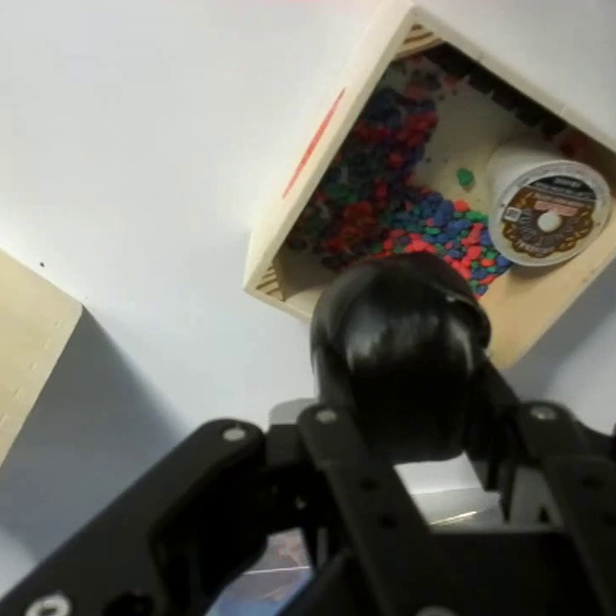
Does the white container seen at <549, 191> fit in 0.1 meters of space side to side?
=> Yes
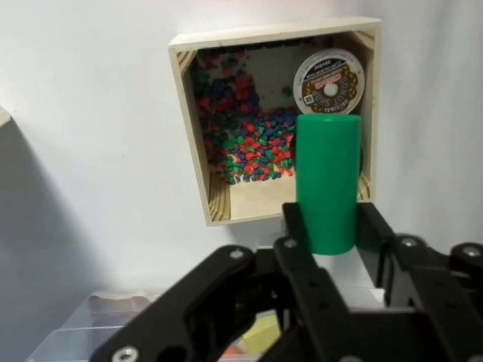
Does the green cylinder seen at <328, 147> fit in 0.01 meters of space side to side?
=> No
